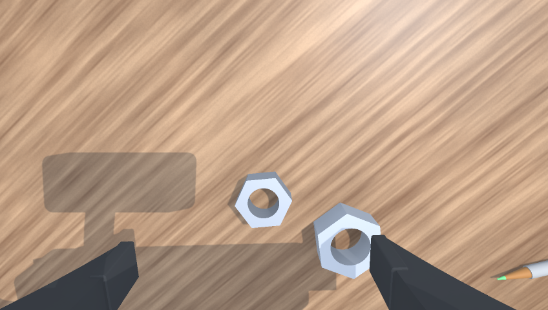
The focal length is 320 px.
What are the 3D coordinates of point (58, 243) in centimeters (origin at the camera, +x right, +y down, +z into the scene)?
(-12.2, 5.0, 18.1)

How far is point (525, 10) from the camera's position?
0.521ft

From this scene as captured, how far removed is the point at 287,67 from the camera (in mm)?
163

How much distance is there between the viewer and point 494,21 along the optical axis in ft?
0.524

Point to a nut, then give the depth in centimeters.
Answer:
(263, 214), 17.0 centimeters

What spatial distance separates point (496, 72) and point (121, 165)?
0.668 feet

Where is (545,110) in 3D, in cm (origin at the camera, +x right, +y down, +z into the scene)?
(14.4, -2.3, 16.9)

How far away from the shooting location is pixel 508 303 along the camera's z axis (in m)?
0.192

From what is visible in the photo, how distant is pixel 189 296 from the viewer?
0.189 metres

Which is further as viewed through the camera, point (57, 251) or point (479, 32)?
point (57, 251)

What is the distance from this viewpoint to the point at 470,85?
16.6 centimetres

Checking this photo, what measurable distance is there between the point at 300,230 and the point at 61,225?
5.29 inches

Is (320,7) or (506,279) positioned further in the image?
(506,279)

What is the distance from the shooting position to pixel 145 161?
0.565 feet

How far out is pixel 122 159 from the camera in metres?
0.172

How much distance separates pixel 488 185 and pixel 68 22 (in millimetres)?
236

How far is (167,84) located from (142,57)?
0.059 ft
